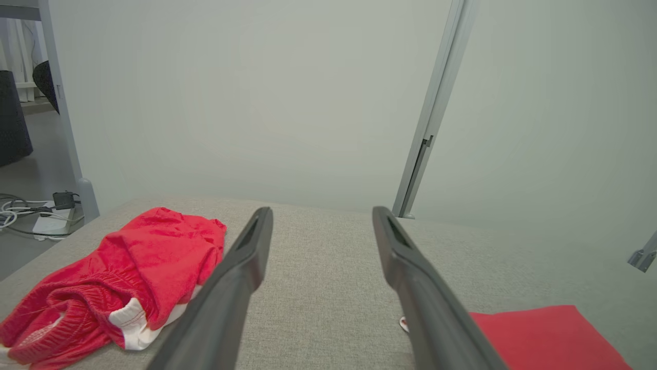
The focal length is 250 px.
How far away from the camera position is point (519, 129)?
728 millimetres

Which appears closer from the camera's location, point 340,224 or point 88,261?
point 88,261

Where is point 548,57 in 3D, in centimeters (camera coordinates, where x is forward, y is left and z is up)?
(64.7, -59.4, 37.9)

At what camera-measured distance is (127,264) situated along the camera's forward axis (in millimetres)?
251

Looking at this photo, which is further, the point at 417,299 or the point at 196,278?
the point at 196,278

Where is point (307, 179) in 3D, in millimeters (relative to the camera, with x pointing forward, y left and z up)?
(761, 62, 53)

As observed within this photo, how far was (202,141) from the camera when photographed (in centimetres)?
69.9

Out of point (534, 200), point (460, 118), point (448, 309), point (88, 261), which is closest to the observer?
point (448, 309)

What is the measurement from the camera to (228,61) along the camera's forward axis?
0.62 meters

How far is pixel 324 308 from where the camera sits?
270 millimetres

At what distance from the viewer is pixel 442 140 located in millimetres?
741

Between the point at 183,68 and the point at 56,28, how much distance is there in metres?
0.32

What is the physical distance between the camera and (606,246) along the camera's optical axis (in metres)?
0.91

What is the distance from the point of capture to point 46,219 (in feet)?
2.95

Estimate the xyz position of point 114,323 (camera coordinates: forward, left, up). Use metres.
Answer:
(0.190, 0.169, -0.100)

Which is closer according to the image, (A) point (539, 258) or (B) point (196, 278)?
(B) point (196, 278)

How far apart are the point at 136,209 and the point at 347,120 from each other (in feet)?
1.73

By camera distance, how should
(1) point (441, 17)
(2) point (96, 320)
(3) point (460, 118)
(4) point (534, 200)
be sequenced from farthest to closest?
(4) point (534, 200), (3) point (460, 118), (1) point (441, 17), (2) point (96, 320)

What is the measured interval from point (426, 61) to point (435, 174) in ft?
1.06

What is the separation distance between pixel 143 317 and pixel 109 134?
2.331 feet

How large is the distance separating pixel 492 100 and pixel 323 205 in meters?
0.57

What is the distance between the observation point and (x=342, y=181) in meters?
0.77

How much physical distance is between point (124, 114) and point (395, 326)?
0.82 m
